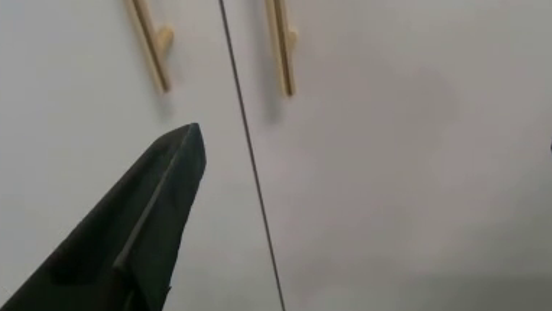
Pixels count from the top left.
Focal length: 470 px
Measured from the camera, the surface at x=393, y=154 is 36.1 cm away.
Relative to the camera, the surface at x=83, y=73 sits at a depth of 35.0 cm.
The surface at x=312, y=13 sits 28.8 cm from the camera.
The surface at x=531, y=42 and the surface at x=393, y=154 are 12.9 cm apart.
